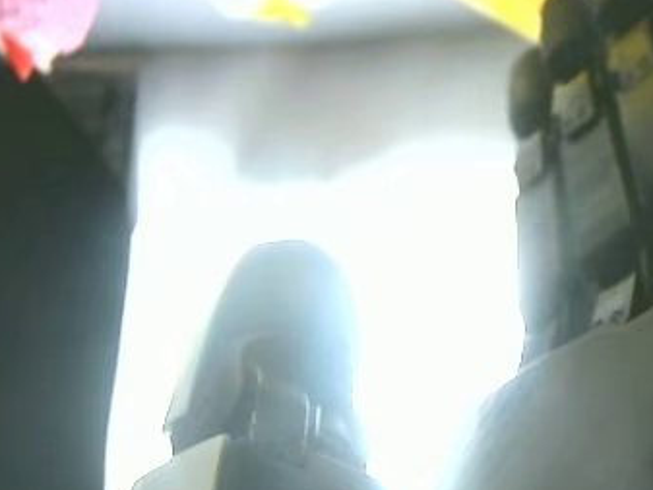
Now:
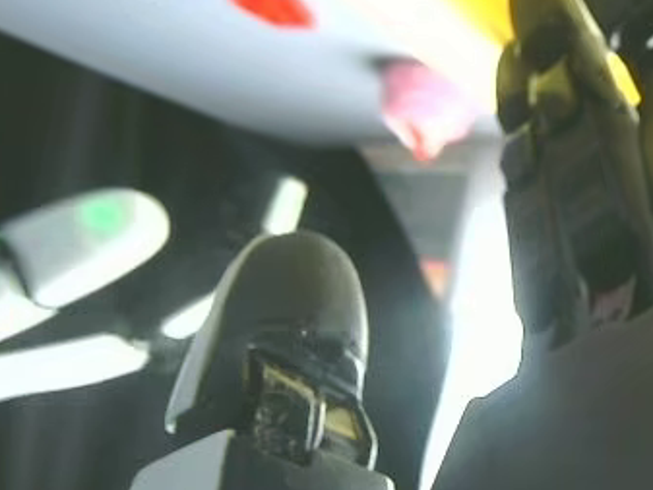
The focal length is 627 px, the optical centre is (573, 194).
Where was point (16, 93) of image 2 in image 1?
out of view
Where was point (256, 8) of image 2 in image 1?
out of view
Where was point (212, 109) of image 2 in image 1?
out of view
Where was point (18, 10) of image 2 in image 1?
out of view
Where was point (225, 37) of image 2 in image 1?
out of view
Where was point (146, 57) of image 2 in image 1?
out of view
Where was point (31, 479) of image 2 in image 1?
out of view
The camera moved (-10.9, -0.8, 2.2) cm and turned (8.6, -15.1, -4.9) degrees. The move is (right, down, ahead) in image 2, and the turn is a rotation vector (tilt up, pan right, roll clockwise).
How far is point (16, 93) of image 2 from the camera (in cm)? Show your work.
Match in image 1: out of view, so can't triangulate
Depth by eye ≈ 58.6 cm
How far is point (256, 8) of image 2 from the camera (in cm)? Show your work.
Match in image 1: out of view, so can't triangulate
Depth by eye ≈ 38.8 cm
